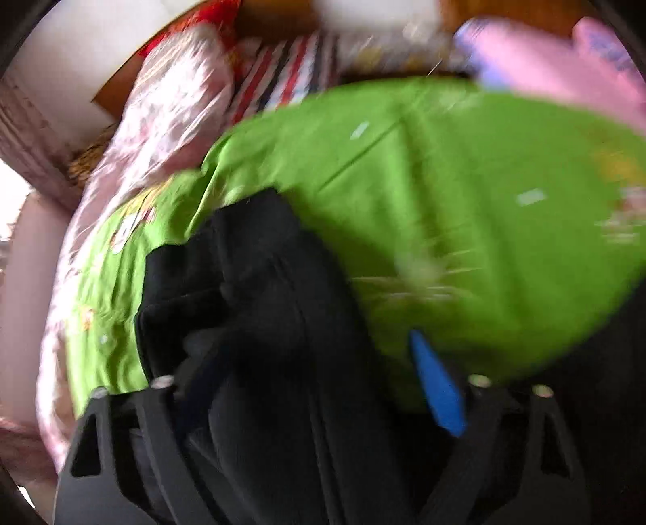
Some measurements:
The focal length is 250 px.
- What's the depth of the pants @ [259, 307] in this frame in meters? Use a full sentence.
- The depth of the pants @ [259, 307] is 0.121 meters.
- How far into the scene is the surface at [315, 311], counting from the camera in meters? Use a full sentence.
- The range from the camera to the surface at [315, 311] is 0.113 meters.
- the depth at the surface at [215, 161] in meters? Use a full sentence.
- The surface at [215, 161] has a depth from the camera of 0.216 meters.
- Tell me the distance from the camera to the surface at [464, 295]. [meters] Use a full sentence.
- Measured from the camera, the surface at [464, 295] is 0.117 meters away.
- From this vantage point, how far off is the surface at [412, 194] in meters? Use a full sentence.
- As far as I can tell, the surface at [412, 194] is 0.149 meters from the camera.
